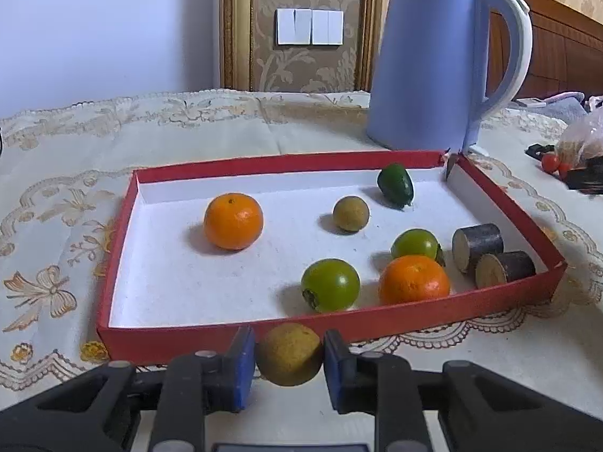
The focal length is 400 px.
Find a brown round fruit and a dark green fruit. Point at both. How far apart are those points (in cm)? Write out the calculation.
Brown round fruit: pixel (289, 356), depth ≈ 13.3 cm
Dark green fruit: pixel (396, 185), depth ≈ 34.9 cm
Gap in the image plane ≈ 13.1 cm
Depth gap = 34.9 - 13.3 = 21.6 cm
Straight-line distance = sqrt(gap in the image plane^2 + depth gap^2) = sqrt(13.1^2 + 21.6^2) = 25.3 cm
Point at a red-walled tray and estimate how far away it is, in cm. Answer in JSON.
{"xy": [173, 296], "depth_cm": 25.7}
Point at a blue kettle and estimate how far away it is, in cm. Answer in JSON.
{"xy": [428, 93], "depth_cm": 42.6}
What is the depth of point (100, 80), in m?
0.85
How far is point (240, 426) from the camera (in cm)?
18.4
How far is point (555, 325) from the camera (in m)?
0.24
